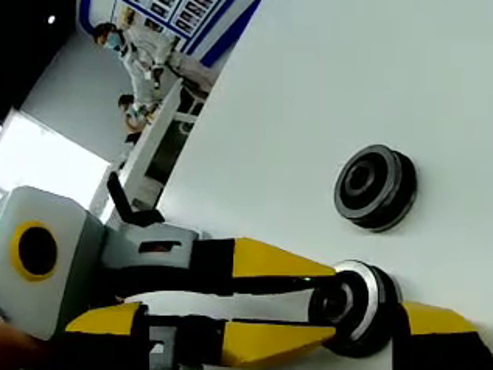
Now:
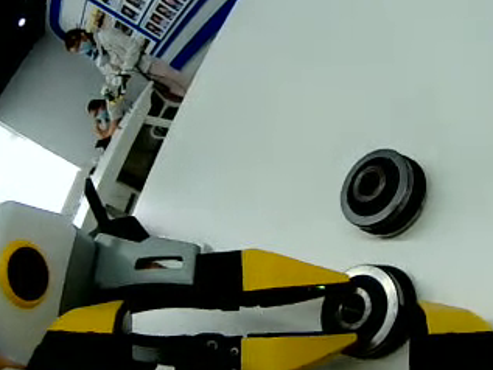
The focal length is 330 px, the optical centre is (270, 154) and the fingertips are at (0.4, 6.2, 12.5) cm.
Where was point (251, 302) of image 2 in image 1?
[243, 289]
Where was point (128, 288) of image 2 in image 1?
[130, 269]
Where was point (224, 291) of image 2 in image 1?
[216, 276]
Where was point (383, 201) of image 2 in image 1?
[370, 195]
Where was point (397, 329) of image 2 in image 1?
[377, 327]
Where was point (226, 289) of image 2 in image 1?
[218, 275]
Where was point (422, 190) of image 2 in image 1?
[411, 185]
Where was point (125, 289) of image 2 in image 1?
[128, 271]
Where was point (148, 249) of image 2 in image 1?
[151, 234]
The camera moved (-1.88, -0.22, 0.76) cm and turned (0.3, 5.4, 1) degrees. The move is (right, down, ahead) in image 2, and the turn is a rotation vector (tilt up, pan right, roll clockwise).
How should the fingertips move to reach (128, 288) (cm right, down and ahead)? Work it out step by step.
Match in image 1: (130, 269)
Lens distortion: significant, but it mostly cancels in the depth
With the camera's turn undone = (130, 269) rotated by (-0.3, -5.4, -1) degrees = (94, 279)
Shift in x = 94 - 128 = -34 px
Pixels from centre = 94 - 270 = -176 px
Depth = (focal length × move right - pixels from centre × move ahead) / shift = (330 × (-1.88) - (-176) × 0.76) / (-34) = (-620.4 - (-133.76)) / (-34) = -486.64 / (-34) = 14.3 cm
Right of the camera ≈ -7.1 cm
Down from the camera ≈ 6.7 cm
From the fingertips = (right, down, depth) - fingertips = (-7.1, 6.7, 14.3) - (0.4, 6.2, 12.5) = (-7.5, 0.5, 1.8) cm
Is that point where the fingertips would close? no
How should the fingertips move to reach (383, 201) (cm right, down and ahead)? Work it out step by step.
Match in image 1: (370, 195)
Lens distortion: small
With the camera's turn undone = (370, 195) rotated by (-0.3, -5.4, -1) degrees = (338, 194)
Shift in x = 338 - 383 = -45 px
Pixels from centre = 338 - 270 = 68 px
Depth = (focal length × move right - pixels from centre × move ahead) / shift = (330 × (-1.88) - 68 × 0.76) / (-45) = (-620.4 - 51.68) / (-45) = -672.08 / (-45) = 14.9 cm
Right of the camera ≈ 5.3 cm
Down from the camera ≈ 2.2 cm
From the fingertips = (right, down, depth) - fingertips = (5.3, 2.2, 14.9) - (0.4, 6.2, 12.5) = (4.9, -4.0, 2.4) cm
Is that point where the fingertips would close? no
